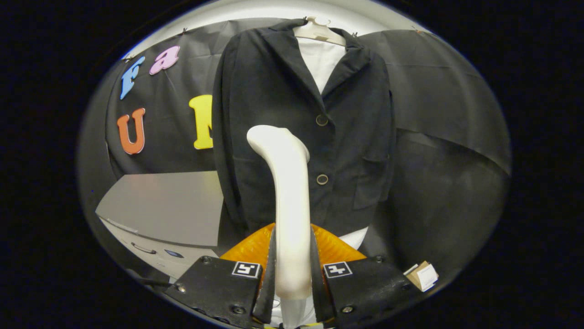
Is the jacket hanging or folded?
Hanging up
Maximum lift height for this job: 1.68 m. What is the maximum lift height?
1.68 m
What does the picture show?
A gripper holds a white, curved-topped object in front of a dark jacket on a hanger, with colorful letters on a black backdrop to the left.
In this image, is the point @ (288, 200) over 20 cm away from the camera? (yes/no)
No
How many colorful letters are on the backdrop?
There are four letters.
